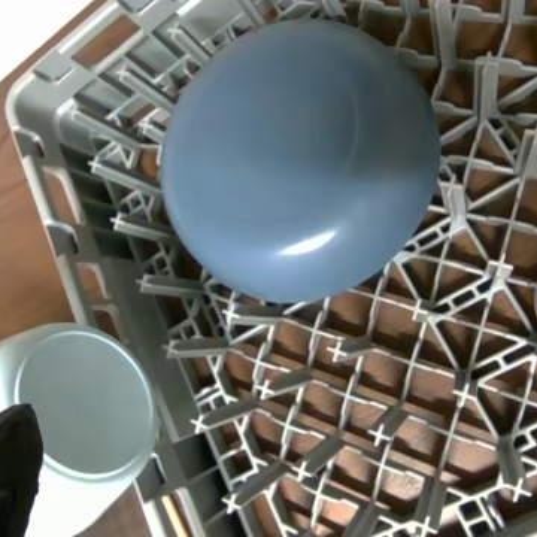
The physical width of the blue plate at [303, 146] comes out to 17.8 centimetres.
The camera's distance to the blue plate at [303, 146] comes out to 29.2 centimetres.
